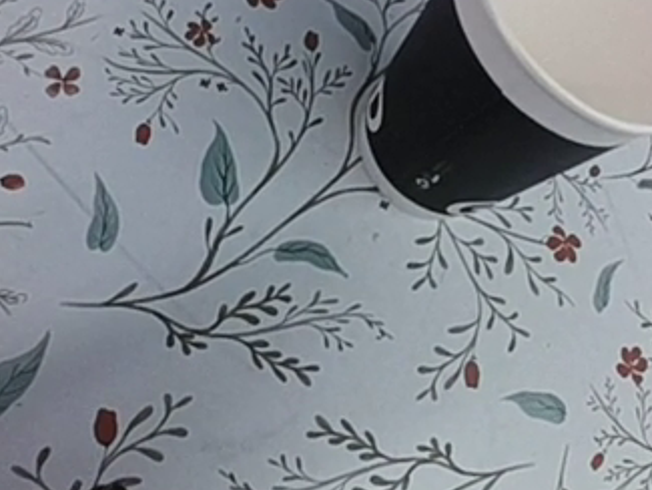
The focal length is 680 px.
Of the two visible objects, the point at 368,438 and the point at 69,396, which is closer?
the point at 69,396

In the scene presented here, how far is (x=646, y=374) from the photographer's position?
0.282 metres

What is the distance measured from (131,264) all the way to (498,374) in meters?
0.141

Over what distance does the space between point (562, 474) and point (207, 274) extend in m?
0.157

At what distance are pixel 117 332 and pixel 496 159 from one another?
5.13 inches

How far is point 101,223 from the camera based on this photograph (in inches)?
8.63

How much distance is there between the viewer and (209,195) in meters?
0.236

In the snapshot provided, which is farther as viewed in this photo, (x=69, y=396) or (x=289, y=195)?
(x=289, y=195)

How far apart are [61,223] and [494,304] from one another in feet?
0.538

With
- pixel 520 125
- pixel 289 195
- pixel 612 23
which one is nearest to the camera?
pixel 520 125

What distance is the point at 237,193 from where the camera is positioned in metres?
0.240

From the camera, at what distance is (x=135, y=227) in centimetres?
22.3

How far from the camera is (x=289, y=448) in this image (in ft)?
0.717

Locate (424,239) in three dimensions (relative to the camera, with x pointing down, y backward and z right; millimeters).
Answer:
(-2, -262, 38)

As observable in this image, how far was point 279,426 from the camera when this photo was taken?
0.722 ft

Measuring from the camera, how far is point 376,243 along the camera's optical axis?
0.833 ft

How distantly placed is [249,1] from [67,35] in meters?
0.077

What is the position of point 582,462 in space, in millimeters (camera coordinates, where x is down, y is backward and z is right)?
(90, -255, 102)

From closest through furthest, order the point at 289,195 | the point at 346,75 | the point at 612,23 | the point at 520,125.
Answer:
the point at 520,125, the point at 612,23, the point at 289,195, the point at 346,75

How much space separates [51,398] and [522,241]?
7.58 inches

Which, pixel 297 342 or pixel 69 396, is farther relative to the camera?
pixel 297 342

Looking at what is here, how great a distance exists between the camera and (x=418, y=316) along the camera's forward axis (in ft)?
0.823

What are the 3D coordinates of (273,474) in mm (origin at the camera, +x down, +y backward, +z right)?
(74, -214, -18)
